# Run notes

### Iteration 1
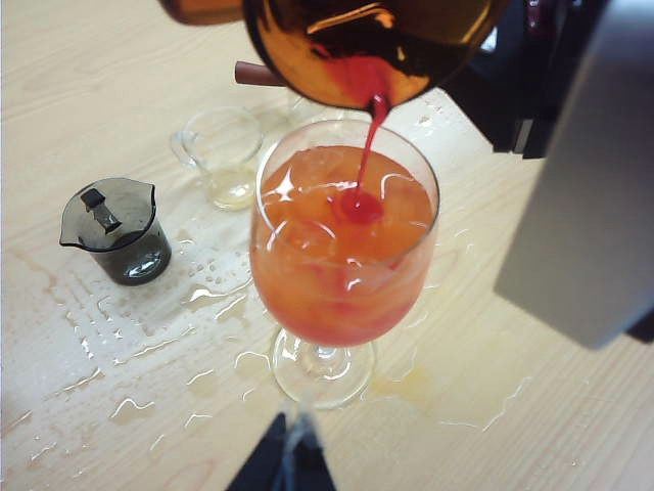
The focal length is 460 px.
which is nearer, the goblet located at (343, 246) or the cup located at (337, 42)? cup
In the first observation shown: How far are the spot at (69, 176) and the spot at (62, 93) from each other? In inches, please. 4.1

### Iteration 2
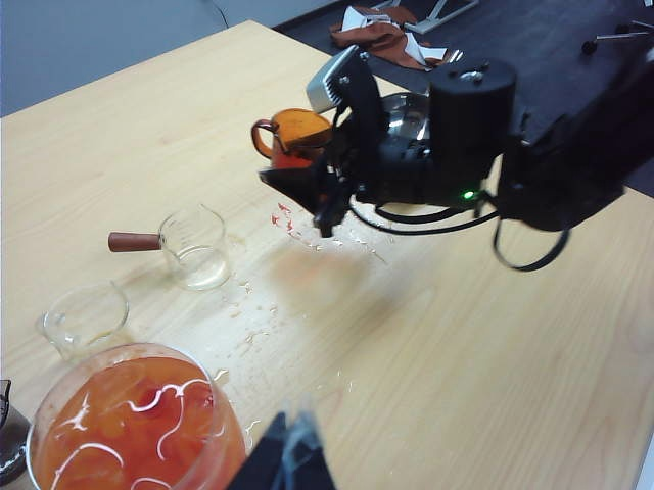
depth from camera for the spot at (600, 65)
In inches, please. 104.8
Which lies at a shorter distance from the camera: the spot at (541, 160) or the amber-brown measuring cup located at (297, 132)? spot at (541, 160)
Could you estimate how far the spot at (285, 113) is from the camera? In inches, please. 16.6
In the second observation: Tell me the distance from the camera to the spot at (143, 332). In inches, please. 16.4
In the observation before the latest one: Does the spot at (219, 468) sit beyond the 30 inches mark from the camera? nope
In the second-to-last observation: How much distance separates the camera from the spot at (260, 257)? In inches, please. 6.7
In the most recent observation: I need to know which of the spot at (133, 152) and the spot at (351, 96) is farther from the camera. spot at (133, 152)
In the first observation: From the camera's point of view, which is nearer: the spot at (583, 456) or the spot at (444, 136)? spot at (583, 456)
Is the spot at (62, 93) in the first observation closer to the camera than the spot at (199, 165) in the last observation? yep
